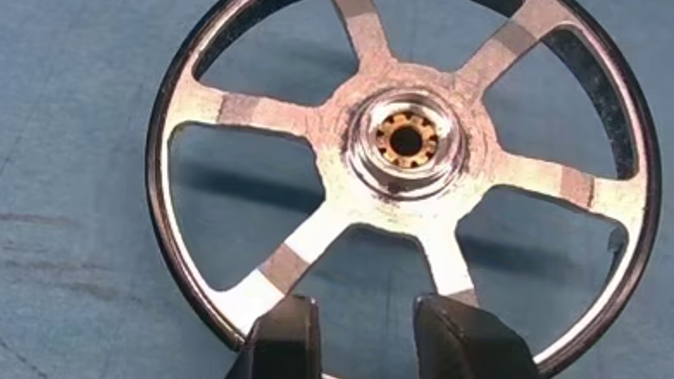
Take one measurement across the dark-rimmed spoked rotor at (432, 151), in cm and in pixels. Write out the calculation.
Real size ~ 8.4 cm
Edge pixels: (151, 124), (659, 174)
Apparent size = sqrt((659 - 151)**2 + (174 - 124)**2) = 510 px
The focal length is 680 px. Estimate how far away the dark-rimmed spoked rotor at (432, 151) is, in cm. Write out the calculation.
Distance from the camera = focal length * real size / apparent size = 680 * 8.4 / 510 = 11.2 cm
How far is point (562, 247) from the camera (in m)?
0.15
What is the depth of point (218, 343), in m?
0.12
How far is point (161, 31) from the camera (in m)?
0.16
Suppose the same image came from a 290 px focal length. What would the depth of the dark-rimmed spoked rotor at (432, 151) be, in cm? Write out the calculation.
Distance from the camera = focal length * real size / apparent size = 290 * 8.4 / 510 = 4.8 cm
